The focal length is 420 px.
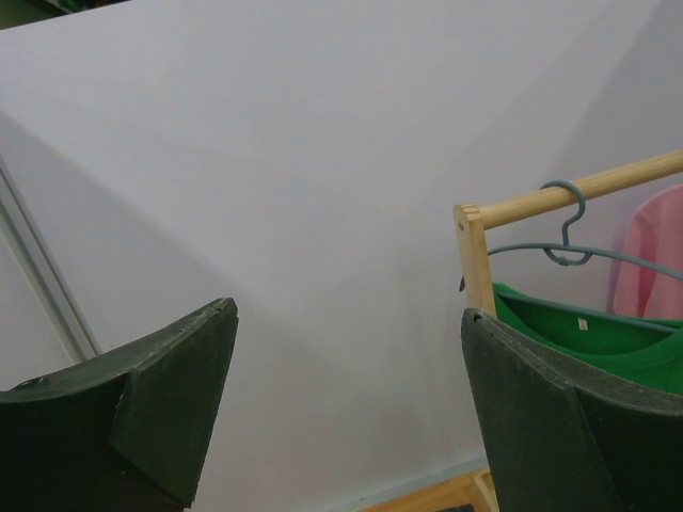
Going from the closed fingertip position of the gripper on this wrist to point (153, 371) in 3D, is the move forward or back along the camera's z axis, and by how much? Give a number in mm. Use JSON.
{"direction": "back", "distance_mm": 61}

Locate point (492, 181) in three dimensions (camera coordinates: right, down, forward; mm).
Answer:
(244, -132, 703)

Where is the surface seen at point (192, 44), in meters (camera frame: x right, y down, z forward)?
(-0.215, -0.298, 0.570)

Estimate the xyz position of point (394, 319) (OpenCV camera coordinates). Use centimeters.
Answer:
(8.2, 10.7, 74.6)

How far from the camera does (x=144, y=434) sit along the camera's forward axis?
0.086 meters

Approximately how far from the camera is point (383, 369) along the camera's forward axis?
2.533 feet

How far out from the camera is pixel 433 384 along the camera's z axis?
31.50 inches

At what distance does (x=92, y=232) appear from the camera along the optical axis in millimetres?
619

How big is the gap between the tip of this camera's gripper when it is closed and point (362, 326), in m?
0.600

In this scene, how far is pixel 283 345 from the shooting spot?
28.53 inches

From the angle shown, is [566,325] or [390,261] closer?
[566,325]

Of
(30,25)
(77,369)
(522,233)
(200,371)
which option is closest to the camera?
(77,369)

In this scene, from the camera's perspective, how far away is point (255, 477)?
31.29 inches

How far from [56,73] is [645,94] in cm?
91.2

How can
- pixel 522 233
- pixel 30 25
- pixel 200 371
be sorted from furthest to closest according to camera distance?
1. pixel 522 233
2. pixel 30 25
3. pixel 200 371

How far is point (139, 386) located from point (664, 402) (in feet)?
0.315

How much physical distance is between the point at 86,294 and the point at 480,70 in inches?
27.89

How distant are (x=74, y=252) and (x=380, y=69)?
0.537m

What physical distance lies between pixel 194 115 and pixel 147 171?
107 mm

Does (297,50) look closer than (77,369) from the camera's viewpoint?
No

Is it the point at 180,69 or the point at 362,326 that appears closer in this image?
the point at 180,69

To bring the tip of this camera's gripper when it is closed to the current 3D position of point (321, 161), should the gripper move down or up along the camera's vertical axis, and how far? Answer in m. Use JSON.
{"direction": "up", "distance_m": 0.171}

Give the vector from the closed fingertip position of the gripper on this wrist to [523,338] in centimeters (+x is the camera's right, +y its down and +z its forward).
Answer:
(4.8, 0.3, -3.8)

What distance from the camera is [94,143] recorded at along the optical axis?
1.920ft

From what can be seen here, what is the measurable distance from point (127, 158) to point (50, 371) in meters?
0.362

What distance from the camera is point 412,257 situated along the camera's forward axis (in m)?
0.718

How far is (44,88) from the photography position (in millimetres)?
556
